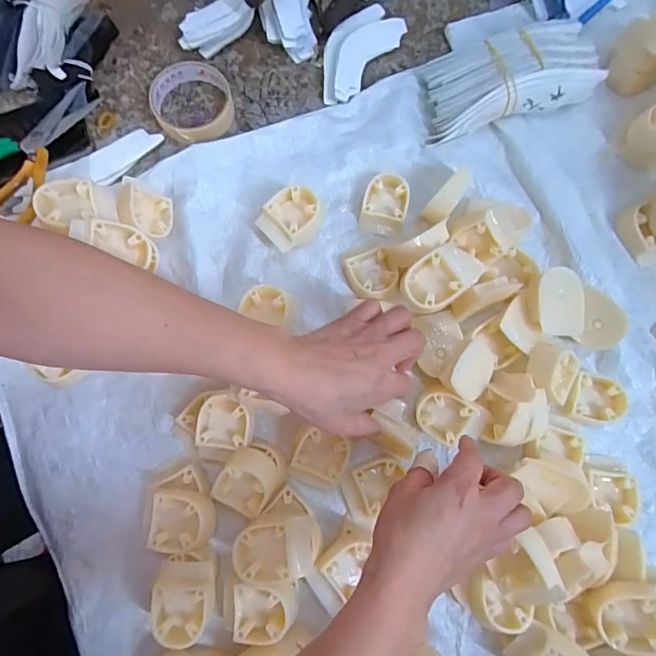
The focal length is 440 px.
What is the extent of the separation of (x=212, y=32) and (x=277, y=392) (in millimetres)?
425

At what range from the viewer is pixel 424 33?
0.52 m

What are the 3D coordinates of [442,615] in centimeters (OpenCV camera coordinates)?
(10.3, 25.9, 39.7)

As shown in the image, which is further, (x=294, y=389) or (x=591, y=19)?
(x=591, y=19)

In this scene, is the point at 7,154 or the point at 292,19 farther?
the point at 292,19

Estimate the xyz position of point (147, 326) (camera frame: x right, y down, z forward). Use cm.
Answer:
(-10.4, -0.1, 25.3)

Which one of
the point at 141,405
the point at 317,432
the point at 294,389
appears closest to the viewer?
the point at 294,389

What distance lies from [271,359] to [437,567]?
0.542ft

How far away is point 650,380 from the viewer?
1.423ft

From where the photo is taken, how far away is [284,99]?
495 mm

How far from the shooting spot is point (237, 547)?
35.4 cm

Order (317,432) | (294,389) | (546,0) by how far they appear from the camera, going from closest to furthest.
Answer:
(294,389) → (317,432) → (546,0)

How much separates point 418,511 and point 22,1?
1.903 feet

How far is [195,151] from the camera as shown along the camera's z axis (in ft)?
1.49

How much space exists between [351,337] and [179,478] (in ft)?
0.71

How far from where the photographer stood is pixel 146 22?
504 millimetres

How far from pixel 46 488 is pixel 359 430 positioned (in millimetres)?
303

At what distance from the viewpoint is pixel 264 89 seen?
1.623ft

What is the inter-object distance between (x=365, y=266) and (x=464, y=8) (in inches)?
13.49

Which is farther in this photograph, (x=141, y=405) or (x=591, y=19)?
(x=591, y=19)

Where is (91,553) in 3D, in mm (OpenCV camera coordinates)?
(-213, 204, 397)

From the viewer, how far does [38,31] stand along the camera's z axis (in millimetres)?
442

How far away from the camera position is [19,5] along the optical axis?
1.402ft
